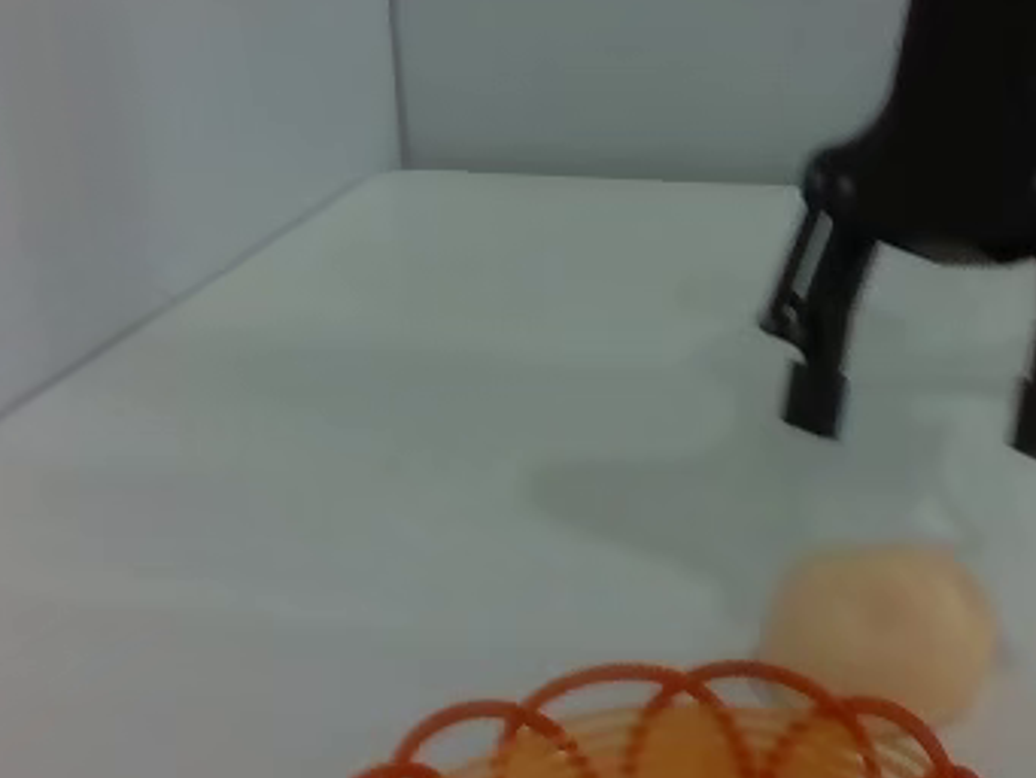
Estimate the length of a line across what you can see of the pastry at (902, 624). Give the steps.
True size ≈ 6.0 cm
Edge pixels: (781, 579), (998, 660)
Apparent size = √((998 - 781)² + (660 - 579)²) = 232 px
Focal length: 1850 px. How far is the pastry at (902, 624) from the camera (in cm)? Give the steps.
Depth = focal length × true size / apparent size = 1850 × 6.0 / 232 = 47.8 cm
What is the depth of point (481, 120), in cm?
97.5
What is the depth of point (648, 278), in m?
0.822
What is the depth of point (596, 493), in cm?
61.9
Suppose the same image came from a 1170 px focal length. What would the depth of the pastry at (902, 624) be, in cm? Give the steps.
Depth = focal length × true size / apparent size = 1170 × 6.0 / 232 = 30.3 cm
